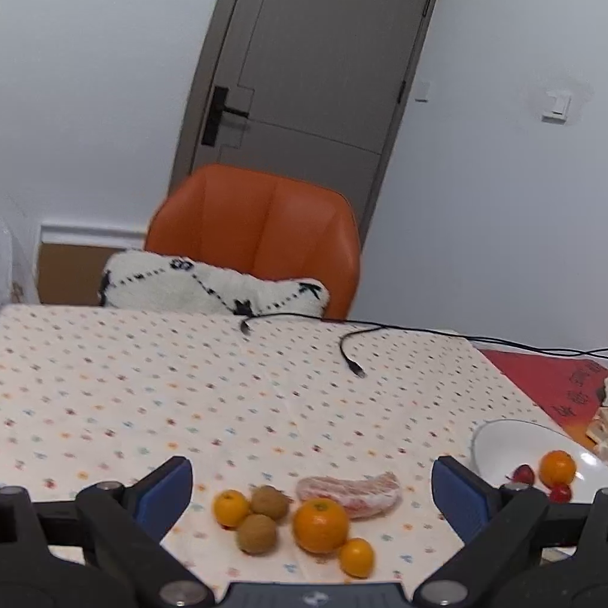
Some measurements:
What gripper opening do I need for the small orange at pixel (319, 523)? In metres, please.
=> 0.04
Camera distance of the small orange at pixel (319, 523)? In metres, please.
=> 0.27
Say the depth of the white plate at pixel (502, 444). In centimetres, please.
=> 42
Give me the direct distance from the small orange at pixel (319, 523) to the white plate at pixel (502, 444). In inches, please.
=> 10
